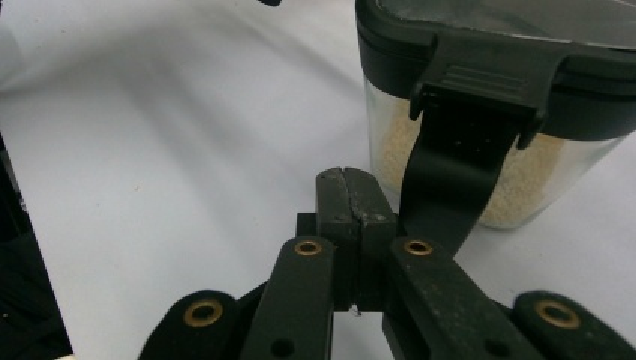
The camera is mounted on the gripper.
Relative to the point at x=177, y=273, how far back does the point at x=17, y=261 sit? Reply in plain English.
Roughly 8.5 centimeters farther from the camera.
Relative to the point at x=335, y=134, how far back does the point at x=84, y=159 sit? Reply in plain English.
Roughly 2.7 centimeters farther from the camera.
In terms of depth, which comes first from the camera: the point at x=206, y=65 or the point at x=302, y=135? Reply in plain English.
The point at x=302, y=135 is nearer.
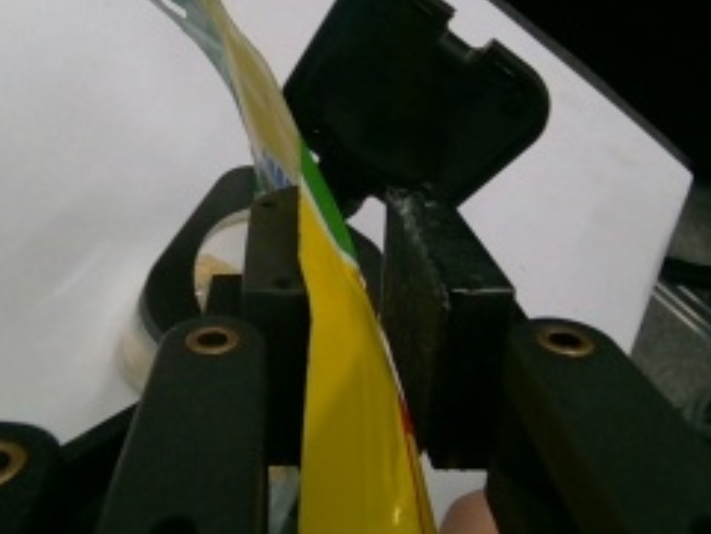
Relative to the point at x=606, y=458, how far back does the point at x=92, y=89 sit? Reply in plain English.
Roughly 23.7 centimeters farther from the camera.
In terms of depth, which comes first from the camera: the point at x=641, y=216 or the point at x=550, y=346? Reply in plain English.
The point at x=550, y=346 is nearer.
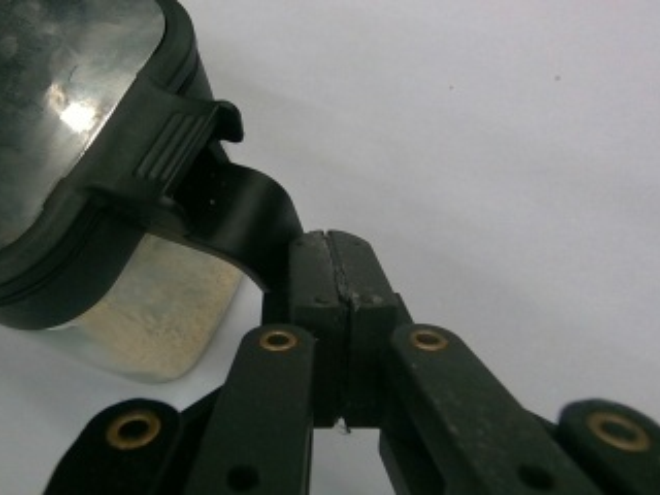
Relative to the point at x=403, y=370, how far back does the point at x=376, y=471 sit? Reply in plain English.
Roughly 6.1 centimeters farther from the camera.
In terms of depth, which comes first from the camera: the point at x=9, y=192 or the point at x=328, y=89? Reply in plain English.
The point at x=9, y=192 is nearer.
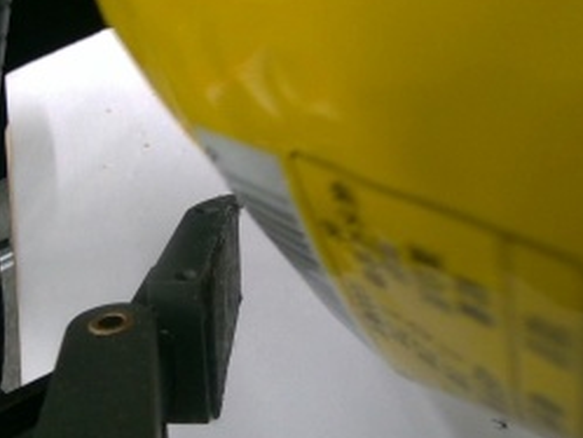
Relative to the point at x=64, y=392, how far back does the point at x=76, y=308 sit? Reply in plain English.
Roughly 14.1 centimeters farther from the camera.
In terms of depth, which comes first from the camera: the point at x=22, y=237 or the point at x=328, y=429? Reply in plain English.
The point at x=328, y=429 is nearer.
